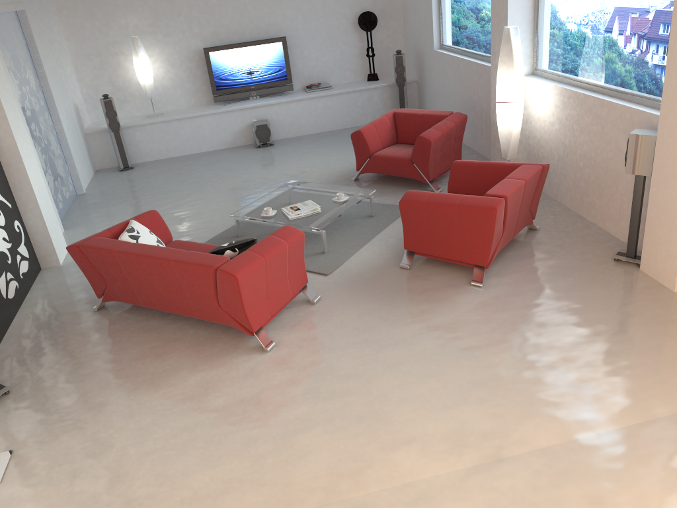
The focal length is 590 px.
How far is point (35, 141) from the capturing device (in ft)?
23.4

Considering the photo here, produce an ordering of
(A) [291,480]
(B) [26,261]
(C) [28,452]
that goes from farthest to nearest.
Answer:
(B) [26,261]
(C) [28,452]
(A) [291,480]

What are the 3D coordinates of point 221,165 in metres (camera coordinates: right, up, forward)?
(-1.78, 1.36, 8.96)

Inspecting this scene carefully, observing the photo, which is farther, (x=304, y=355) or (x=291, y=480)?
(x=304, y=355)

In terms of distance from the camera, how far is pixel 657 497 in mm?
2905

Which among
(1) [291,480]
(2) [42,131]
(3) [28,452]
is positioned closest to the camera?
(1) [291,480]

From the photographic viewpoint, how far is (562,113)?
588cm

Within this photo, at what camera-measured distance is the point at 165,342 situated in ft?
15.3

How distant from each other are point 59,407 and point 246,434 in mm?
1453

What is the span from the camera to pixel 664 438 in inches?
127

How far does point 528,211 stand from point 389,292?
1.52 meters

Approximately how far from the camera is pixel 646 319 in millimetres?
4218

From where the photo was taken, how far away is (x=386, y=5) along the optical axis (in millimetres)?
9986

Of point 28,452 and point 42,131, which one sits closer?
point 28,452

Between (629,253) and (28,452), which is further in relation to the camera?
(629,253)

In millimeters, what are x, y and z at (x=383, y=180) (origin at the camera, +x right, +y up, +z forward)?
(572, 945, 7513)

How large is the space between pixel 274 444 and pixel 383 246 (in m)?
2.70

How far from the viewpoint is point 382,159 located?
23.4 feet

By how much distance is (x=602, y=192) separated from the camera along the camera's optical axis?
548cm

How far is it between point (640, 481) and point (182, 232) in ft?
17.0

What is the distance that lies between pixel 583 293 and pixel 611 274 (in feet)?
1.33

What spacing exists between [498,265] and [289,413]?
2.41 meters

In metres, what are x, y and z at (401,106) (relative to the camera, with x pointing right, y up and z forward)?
(1.06, 2.46, 9.82)
